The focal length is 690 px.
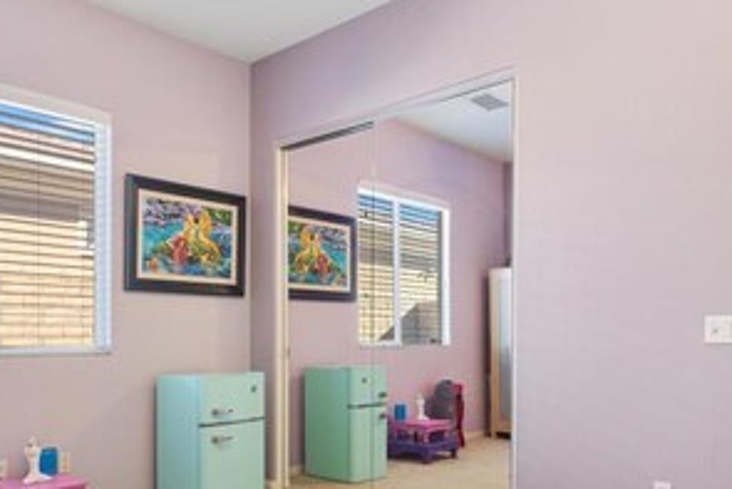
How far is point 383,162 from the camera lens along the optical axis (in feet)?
14.5

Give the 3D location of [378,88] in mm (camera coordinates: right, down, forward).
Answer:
(53, -868, 4153)

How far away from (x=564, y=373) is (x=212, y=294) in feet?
7.47

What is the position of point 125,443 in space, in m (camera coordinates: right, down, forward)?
(-1.41, 1.16, 3.79)

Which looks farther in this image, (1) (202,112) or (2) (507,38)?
(1) (202,112)

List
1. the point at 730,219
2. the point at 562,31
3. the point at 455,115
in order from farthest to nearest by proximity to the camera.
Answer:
the point at 455,115 → the point at 562,31 → the point at 730,219

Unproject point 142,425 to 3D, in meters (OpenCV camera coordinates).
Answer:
(-1.34, 1.08, 3.89)

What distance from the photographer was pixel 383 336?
4.31 m

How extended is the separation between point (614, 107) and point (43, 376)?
3.09m

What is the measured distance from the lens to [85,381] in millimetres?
3664

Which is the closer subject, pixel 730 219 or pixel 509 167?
pixel 730 219

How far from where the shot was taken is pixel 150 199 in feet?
13.5

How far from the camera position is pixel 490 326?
4034 mm

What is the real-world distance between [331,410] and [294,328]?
0.60 meters

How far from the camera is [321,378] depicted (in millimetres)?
4440

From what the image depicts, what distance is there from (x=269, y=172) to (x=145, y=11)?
1.20m

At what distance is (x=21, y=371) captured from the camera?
3411mm

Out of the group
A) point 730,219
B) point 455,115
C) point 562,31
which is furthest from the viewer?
point 455,115

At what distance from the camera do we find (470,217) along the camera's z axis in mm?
4348

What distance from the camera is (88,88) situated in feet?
12.8

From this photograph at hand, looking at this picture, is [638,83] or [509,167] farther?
[509,167]

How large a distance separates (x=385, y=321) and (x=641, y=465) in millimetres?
1827

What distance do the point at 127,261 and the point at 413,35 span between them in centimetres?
205
